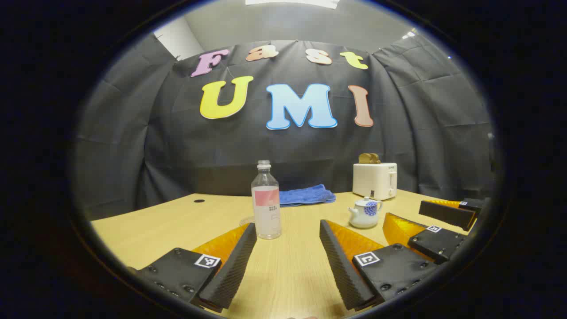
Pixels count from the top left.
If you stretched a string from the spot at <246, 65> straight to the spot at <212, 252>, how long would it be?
~103.4 centimeters
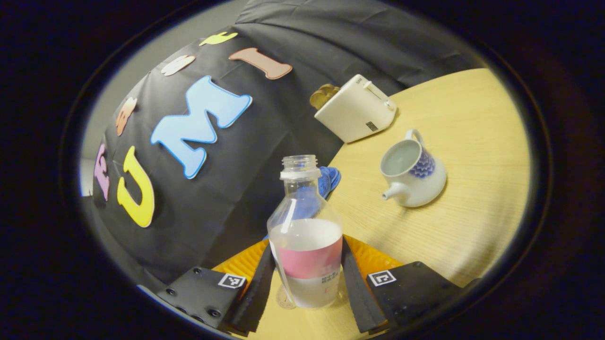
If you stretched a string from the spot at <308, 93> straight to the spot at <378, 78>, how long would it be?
~47.4 centimeters
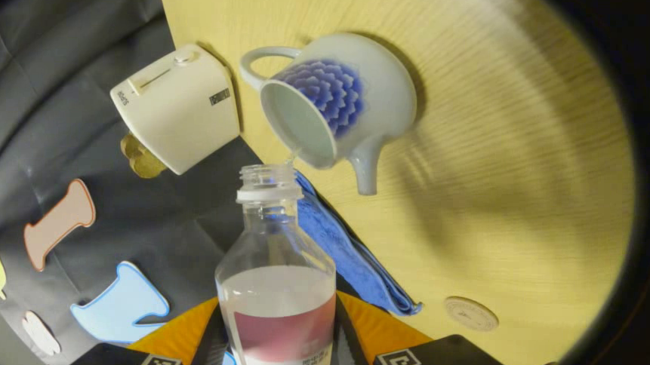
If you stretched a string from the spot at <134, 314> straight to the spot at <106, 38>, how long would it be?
~84.7 centimeters
